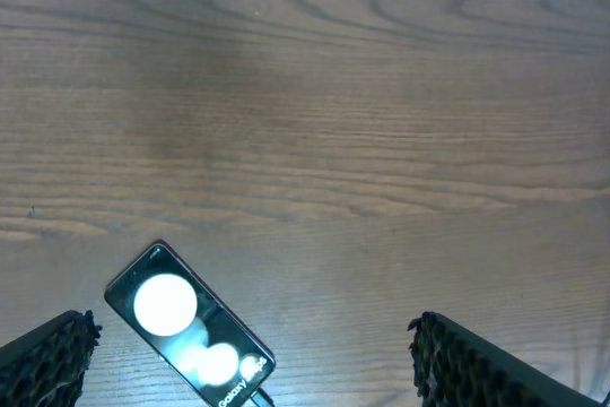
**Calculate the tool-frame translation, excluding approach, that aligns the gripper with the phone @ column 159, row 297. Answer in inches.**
Left: 3.4 inches, down: 6.0 inches

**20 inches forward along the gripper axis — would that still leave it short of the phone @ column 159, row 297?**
Nope

